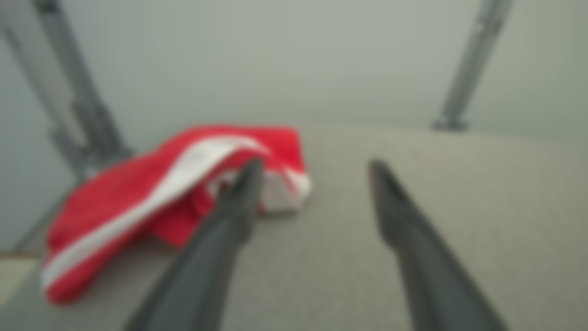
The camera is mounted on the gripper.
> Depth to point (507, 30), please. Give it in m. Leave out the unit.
0.506
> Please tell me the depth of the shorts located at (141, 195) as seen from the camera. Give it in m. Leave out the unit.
0.201
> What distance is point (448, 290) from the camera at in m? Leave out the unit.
0.061
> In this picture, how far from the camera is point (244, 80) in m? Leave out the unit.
0.608
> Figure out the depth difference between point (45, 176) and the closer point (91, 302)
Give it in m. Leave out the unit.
0.384
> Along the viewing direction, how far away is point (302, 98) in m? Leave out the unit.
0.635
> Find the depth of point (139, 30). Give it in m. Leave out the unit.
0.536
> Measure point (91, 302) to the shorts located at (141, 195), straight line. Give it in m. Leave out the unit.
0.096
